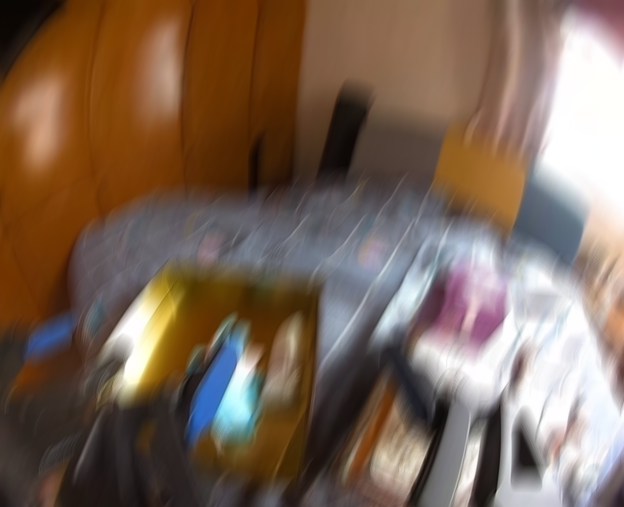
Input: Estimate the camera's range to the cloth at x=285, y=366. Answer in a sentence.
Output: The range from the camera to the cloth at x=285, y=366 is 10.5 in.
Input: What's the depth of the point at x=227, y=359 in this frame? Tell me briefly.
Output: The point at x=227, y=359 sits 3.9 in from the camera.
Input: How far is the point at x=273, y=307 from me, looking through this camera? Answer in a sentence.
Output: The point at x=273, y=307 lies at roughly 15.0 in from the camera.
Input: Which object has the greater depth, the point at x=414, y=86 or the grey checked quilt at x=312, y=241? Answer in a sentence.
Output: Between the grey checked quilt at x=312, y=241 and the point at x=414, y=86, the one that lies farther from the camera is the point at x=414, y=86.
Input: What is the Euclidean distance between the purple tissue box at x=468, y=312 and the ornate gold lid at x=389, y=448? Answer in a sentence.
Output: Between the purple tissue box at x=468, y=312 and the ornate gold lid at x=389, y=448, the distance is 6.8 in.
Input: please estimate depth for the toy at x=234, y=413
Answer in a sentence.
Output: From the viewpoint of this photo, the toy at x=234, y=413 is 7.5 in away.
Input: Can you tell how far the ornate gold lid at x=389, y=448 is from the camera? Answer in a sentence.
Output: The z-distance from the camera to the ornate gold lid at x=389, y=448 is 5.2 in.
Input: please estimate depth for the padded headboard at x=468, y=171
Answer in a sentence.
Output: The range from the camera to the padded headboard at x=468, y=171 is 28.6 in.
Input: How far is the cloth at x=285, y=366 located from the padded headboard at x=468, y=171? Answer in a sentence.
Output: A string stretched from the cloth at x=285, y=366 to the padded headboard at x=468, y=171 would measure 37.1 in.
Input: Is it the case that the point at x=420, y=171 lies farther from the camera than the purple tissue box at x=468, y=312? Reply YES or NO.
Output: YES.
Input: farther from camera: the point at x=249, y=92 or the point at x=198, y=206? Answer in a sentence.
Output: Measured from the camera, the farther of the point at x=249, y=92 and the point at x=198, y=206 is the point at x=249, y=92.
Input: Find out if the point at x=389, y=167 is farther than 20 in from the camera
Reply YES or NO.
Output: YES.
